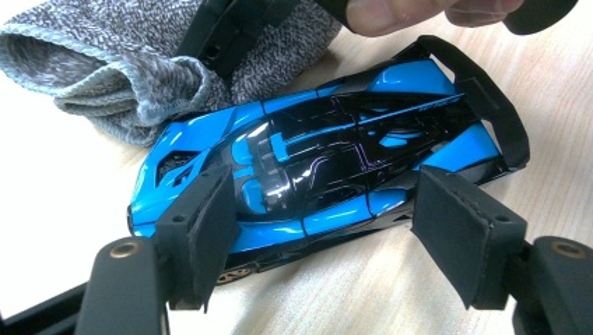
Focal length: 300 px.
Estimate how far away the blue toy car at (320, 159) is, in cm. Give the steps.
Actual size ≈ 6.3 cm
Edge pixels: (298, 92), (347, 239)
Size in the image = √((347 − 298)² + (239 − 92)²) = 155 px
Depth = focal length × actual size ÷ size in the image = 300 × 6.3 ÷ 155 = 12.2 cm
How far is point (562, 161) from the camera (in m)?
0.141
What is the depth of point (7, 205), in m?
0.137
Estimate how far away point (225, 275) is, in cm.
10.2
